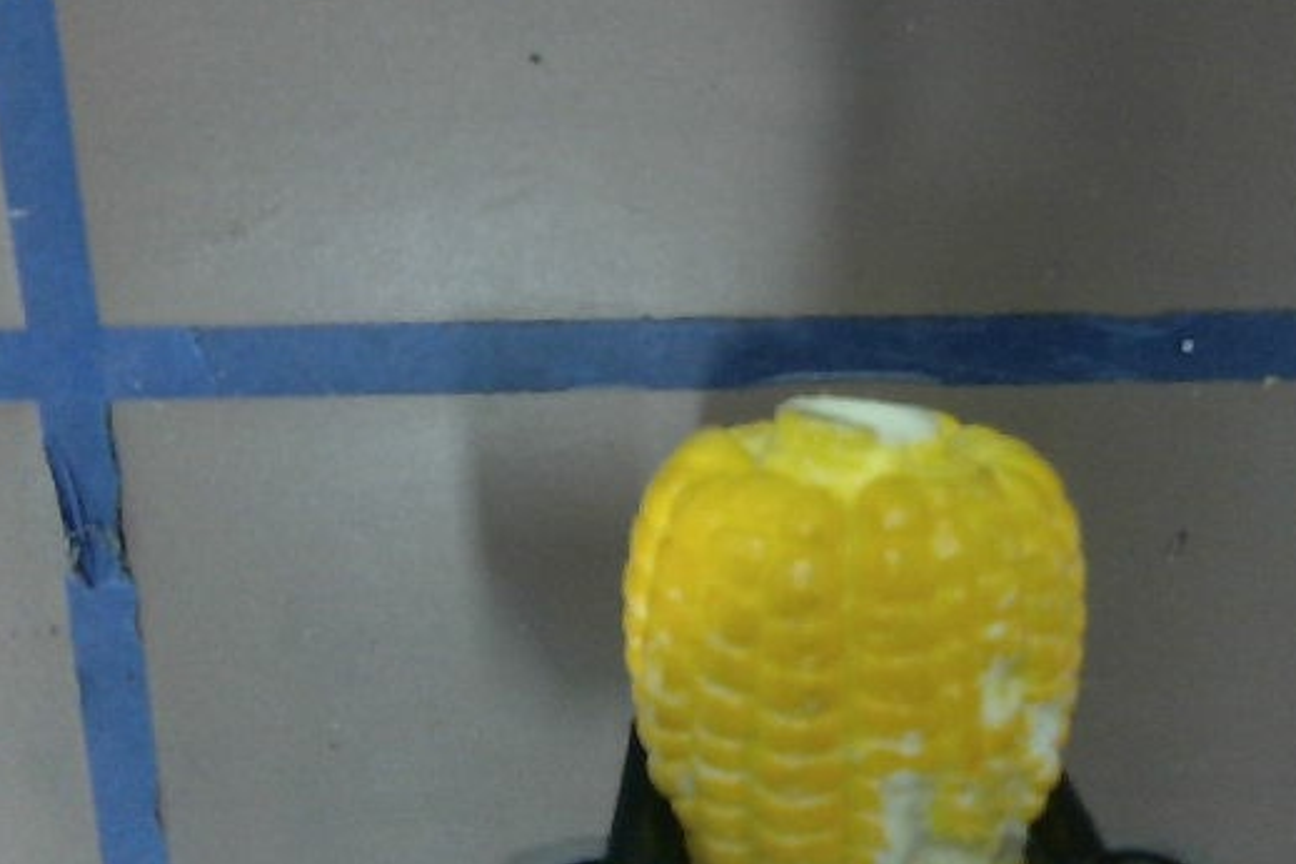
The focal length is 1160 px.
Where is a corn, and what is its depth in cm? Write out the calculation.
Pixel: (852, 583)
Opposite edges: (633, 680), (1075, 680)
Apparent size = 1075 - 633 = 442 px
Real size ~ 4.5 cm
Distance from the camera = focal length * real size / apparent size = 1160 * 4.5 / 442 = 11.8 cm
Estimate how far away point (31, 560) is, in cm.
16.3
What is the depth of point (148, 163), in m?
0.152
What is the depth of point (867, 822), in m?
0.114
